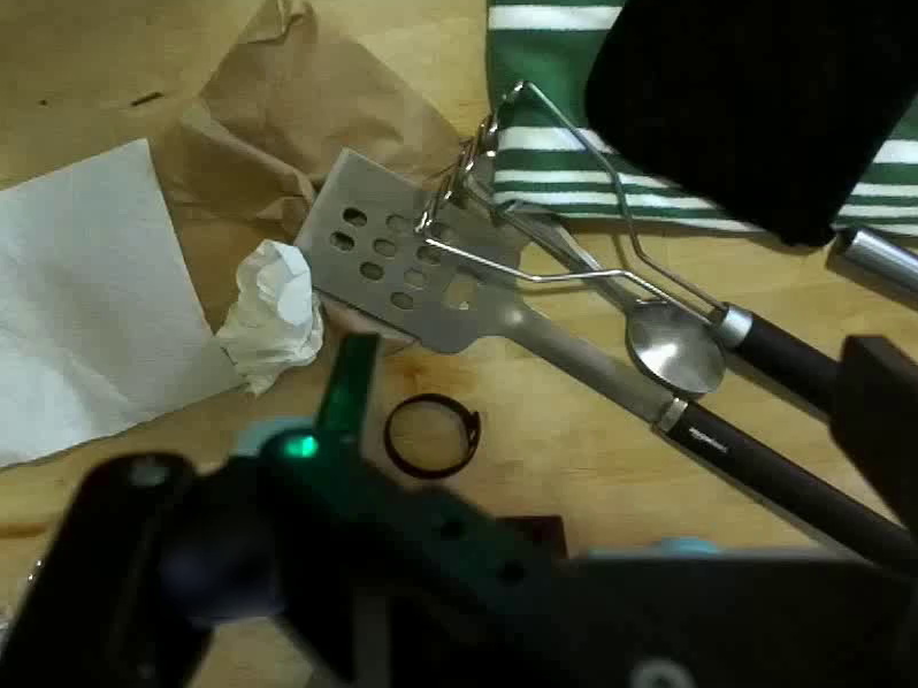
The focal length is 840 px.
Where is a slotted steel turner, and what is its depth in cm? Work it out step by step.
Position in the image: (376, 269)
Edges: (313, 207), (913, 543)
Size in the image = √((913 − 313)² + (543 − 207)²) = 688 px
Actual size ≈ 40.7 cm
Distance from the camera = focal length × actual size / size in the image = 840 × 40.7 / 688 = 49.7 cm
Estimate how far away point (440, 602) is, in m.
0.08
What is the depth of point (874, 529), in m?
0.50
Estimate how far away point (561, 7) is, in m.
0.46
